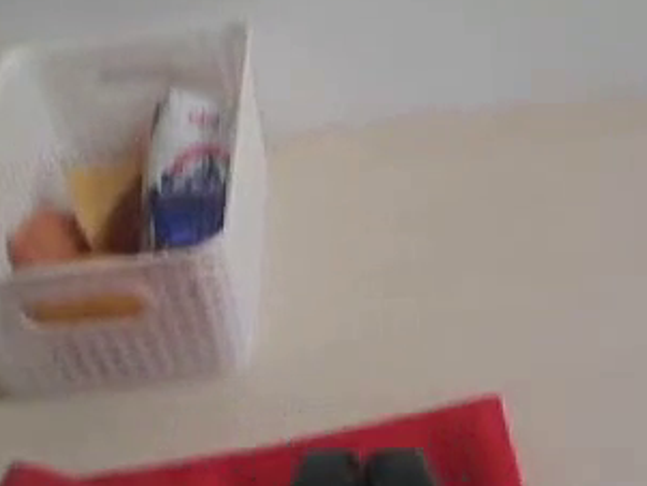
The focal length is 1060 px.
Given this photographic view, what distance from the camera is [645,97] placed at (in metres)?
0.63

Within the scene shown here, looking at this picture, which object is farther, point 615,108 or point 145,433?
point 615,108

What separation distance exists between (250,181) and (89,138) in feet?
0.49

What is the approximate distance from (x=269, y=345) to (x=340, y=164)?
149 millimetres

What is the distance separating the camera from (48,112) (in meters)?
0.64

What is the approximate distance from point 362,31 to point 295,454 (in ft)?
0.89

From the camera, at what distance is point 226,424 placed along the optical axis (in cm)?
47.9

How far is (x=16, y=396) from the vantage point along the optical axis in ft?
1.69

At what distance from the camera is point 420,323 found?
0.51 m

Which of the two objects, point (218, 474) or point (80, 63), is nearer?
point (218, 474)

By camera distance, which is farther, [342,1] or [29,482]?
[342,1]

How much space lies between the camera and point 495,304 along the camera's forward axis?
51.4 centimetres

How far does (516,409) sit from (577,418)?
26mm

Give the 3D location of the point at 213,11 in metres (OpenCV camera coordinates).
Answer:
(-0.063, -0.133, 0.611)

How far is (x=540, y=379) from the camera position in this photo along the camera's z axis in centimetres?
47.3

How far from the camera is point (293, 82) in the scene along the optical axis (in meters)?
0.64

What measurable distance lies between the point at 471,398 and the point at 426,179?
166 mm

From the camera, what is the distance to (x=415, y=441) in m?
0.45

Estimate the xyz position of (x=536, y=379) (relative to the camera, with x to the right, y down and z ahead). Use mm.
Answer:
(95, 61, 473)

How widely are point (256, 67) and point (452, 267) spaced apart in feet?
0.61

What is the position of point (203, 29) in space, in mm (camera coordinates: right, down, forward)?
(-69, -124, 613)
